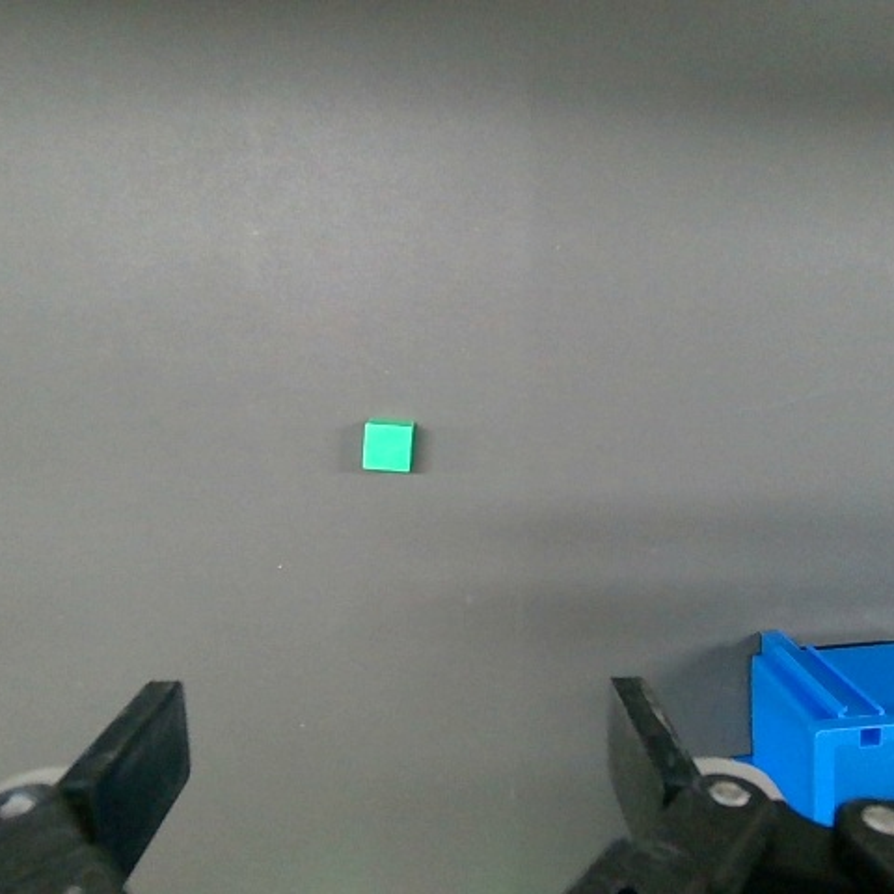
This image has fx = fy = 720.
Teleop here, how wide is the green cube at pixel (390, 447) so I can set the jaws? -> ~0.042 metres
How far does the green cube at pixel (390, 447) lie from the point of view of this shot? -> ~0.579 metres
